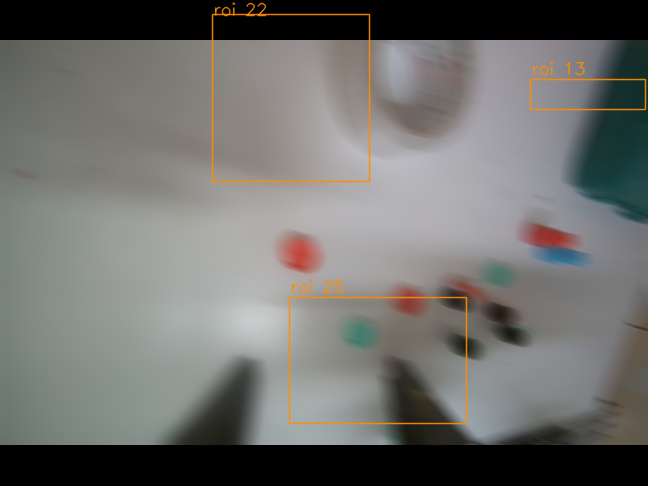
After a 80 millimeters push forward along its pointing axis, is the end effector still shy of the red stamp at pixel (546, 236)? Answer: yes
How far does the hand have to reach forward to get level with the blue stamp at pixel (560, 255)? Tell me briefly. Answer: Around 195 millimeters to go.
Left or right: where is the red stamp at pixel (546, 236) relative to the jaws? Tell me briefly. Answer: Right, I think.
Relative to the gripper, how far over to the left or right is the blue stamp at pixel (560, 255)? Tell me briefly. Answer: 313 millimeters right, roughly.
